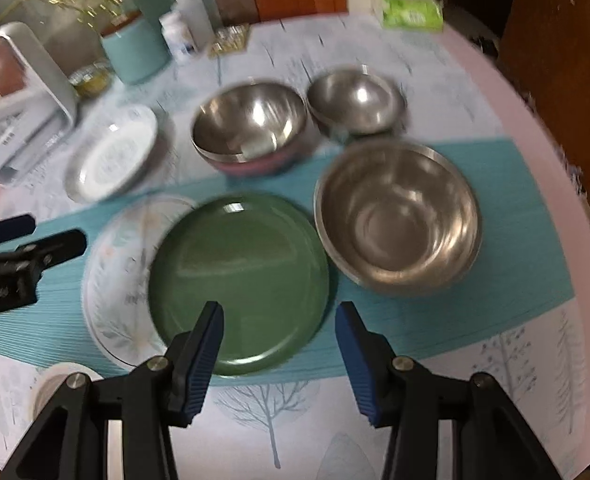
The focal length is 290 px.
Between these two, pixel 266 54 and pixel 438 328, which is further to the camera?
pixel 266 54

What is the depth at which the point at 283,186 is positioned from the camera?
11.91 inches

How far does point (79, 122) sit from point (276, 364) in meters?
0.568

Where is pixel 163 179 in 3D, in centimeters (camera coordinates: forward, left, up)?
(32.6, 16.4, 7.5)

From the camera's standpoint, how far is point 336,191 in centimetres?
25.3

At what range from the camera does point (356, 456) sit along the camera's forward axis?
19.4 centimetres

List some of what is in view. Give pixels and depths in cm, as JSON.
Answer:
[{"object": "pink-bottomed steel bowl", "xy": [252, 125], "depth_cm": 29.6}, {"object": "green plate", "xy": [238, 281], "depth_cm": 26.4}, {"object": "smaller steel bowl", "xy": [355, 100], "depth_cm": 29.4}]

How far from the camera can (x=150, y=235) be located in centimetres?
29.7

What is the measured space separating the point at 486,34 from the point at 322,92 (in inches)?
106.17

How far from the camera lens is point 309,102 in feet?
0.906

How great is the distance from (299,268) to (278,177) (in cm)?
10.8

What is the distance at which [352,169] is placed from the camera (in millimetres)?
255

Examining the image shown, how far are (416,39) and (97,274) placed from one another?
63.6 centimetres

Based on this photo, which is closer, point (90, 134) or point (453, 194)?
point (453, 194)

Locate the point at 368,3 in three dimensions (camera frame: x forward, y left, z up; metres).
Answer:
(0.441, -0.166, 0.497)

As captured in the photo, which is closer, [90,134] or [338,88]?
[338,88]

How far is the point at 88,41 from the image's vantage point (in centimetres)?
41.8

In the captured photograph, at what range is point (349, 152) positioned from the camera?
9.83 inches
